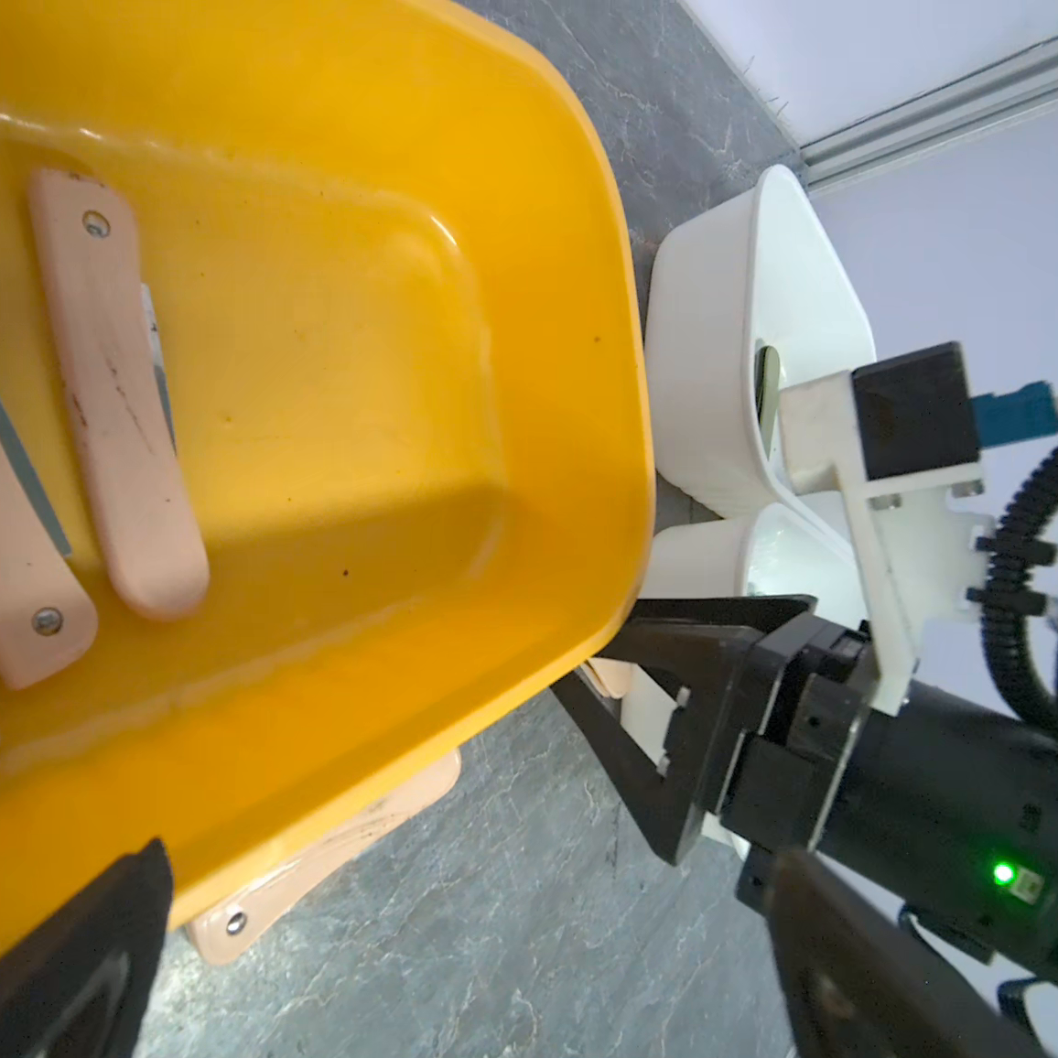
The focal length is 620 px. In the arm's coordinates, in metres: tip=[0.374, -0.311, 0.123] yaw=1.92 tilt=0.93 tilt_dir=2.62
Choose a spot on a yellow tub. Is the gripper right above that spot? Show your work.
Yellow tub: at (351, 156)
Where the gripper would land: (306, 823)
Error right in the image ≈ 0.042 m
Error up in the image ≈ 0.171 m
Image right, in the arm's axes = (cos(yaw), sin(yaw)) = (cos(1.92), sin(1.92)) = (-0.342, 0.940)
Image up, in the arm's axes = (-sin(yaw), cos(yaw)) = (-0.940, -0.342)
Move = error right * image right + error up * image up = 0.042 * (-0.342, 0.940) + 0.171 * (-0.940, -0.342) = (-0.175, -0.019) m
Target = tip + move = (0.374, -0.311) + (-0.175, -0.019) = (0.199, -0.330) m
Length of the move = sqrt((-0.175)^2 + (-0.019)^2) = 0.176 m
Lined up (within 0.02 m)? 0.176 >= 0.02, so no
